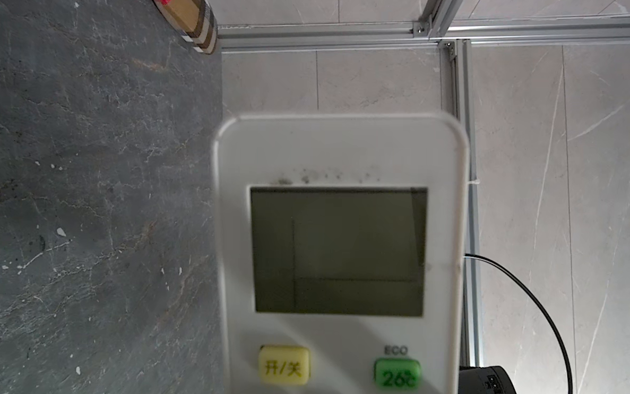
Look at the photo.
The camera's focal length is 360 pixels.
Is the gap between the camera and the spot at column 57, row 314 smaller than 58 cm?
Answer: yes
Kindly provide the distance between the spot at column 57, row 314 and the spot at column 24, row 190. Answer in a sentence.
Answer: It comes to 8.8 cm.
If I'm looking through this camera, how far away is the spot at column 69, row 367? Answer in a sentence.
Answer: It's about 28.4 cm away.
Give me the depth of the spot at column 32, row 52. Tell me briefly.
Answer: Somewhere near 27.7 cm.
How far is the spot at column 24, row 190 beyond the spot at column 406, row 123 as seen from the camera? Answer in a sentence.
Answer: Depth difference is 18.6 cm.
Guess how far the spot at column 113, row 50 is from the lens. Tell me briefly.
Answer: Maybe 37.3 cm.
the depth at the spot at column 405, row 308? Tell me briefly.
Answer: Maybe 7.5 cm.
Estimate, in the real 3D scene, the distance from the spot at column 405, row 308 to the spot at column 406, row 123. Tell me briefly.
Answer: Close to 3.7 cm.
